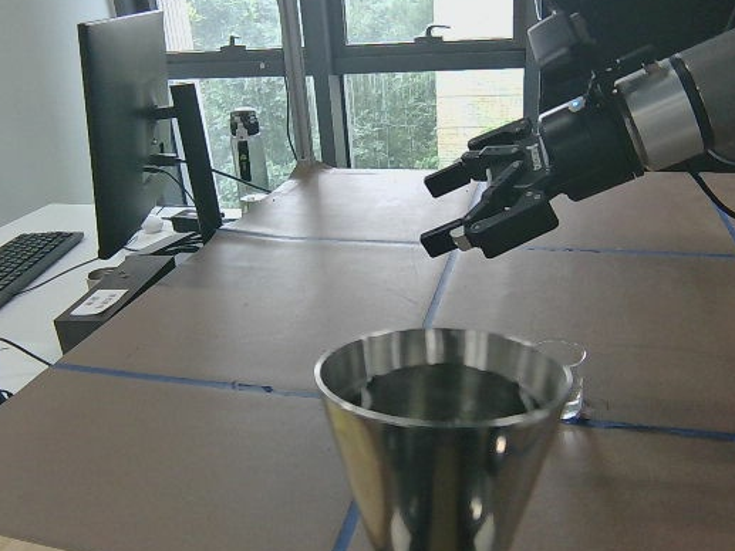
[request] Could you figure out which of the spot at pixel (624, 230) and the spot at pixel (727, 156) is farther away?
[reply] the spot at pixel (624, 230)
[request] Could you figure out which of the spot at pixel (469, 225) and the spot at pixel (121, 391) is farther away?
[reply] the spot at pixel (121, 391)
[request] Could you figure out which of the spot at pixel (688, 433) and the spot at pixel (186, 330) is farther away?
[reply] the spot at pixel (186, 330)
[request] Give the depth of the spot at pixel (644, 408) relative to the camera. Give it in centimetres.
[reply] 60.7 cm
